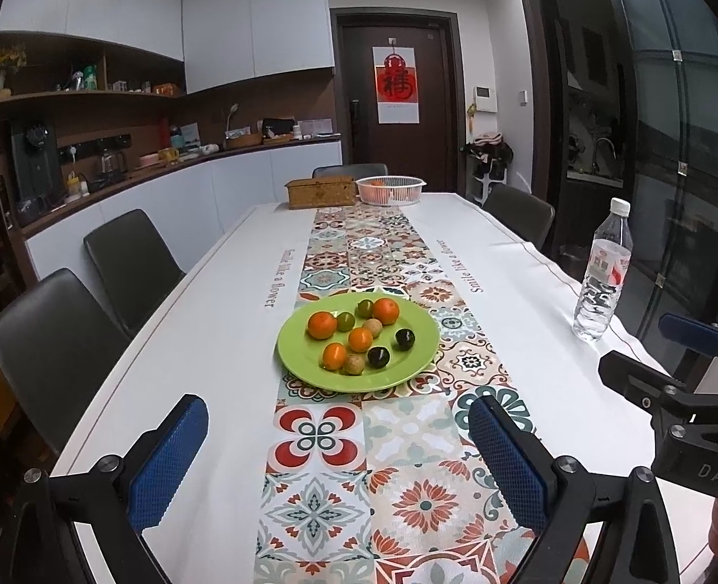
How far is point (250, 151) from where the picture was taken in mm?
around 1889mm
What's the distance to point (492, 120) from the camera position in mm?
around 2097mm
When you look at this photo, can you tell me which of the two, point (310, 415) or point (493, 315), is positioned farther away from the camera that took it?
point (493, 315)
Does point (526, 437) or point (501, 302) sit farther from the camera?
point (501, 302)
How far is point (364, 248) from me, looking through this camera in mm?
around 766mm
